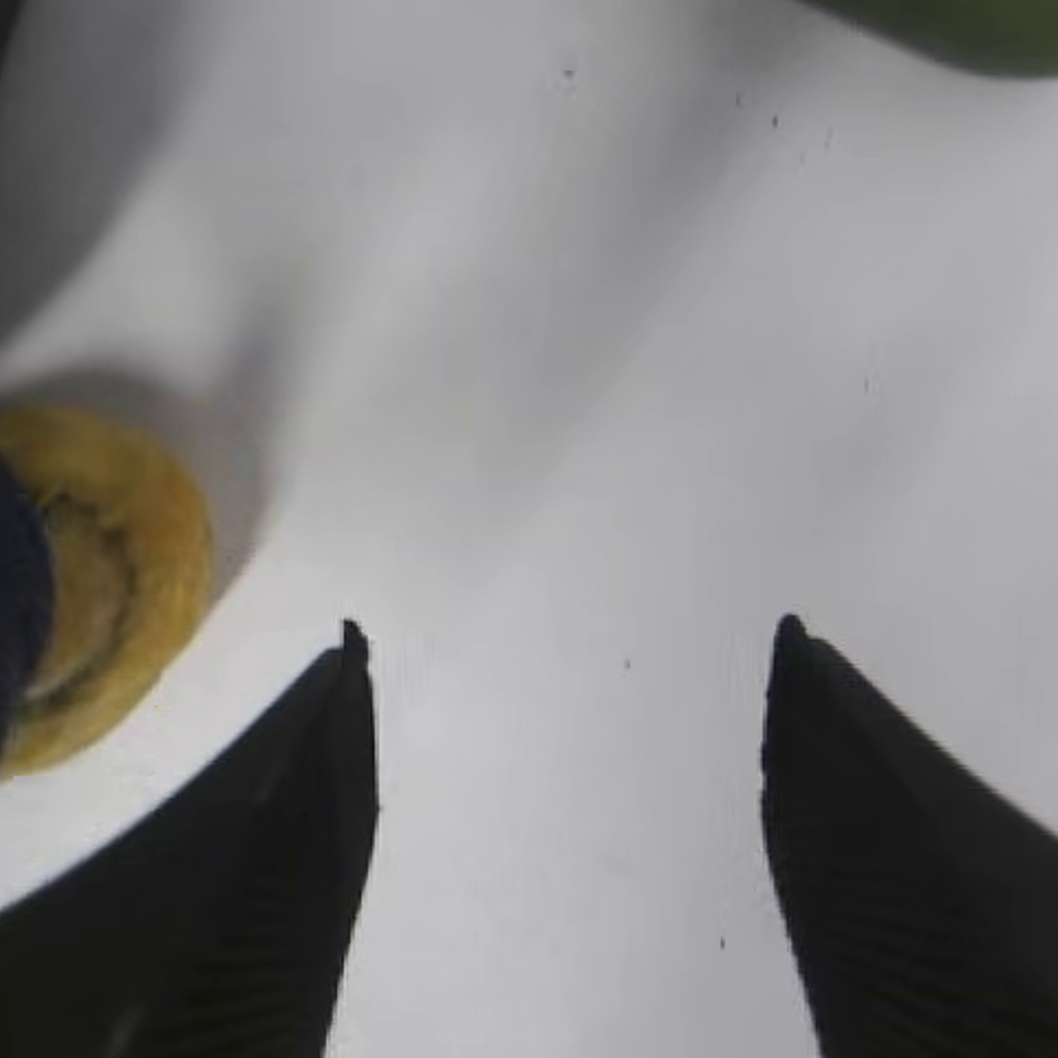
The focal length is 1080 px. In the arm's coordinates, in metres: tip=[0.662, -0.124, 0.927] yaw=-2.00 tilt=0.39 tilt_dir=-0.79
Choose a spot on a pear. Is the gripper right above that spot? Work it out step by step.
Pear: pixel (93, 585)
Going straight down, the gripper lands at: (477, 560)
Offset right in the image ≈ -0.075 m
Offset up in the image ≈ 0.002 m
Image right, in the arm's axes = (cos(yaw), sin(yaw)) = (cos(-2.00), sin(-2.00)) = (-0.416, -0.909)
Image up, in the arm's axes = (-sin(yaw), cos(yaw)) = (0.909, -0.416)
Move = offset right × image right + offset up × image up = -0.075 × (-0.416, -0.909) + 0.002 × (0.909, -0.416) = (0.033, 0.067) m
Goal = tip + move = (0.662, -0.124) + (0.033, 0.067) = (0.695, -0.057) m
Length of the move = √(0.033² + 0.067²) = 0.075 m
Lined up (within 0.02 m)? 0.075 ≥ 0.02, so no
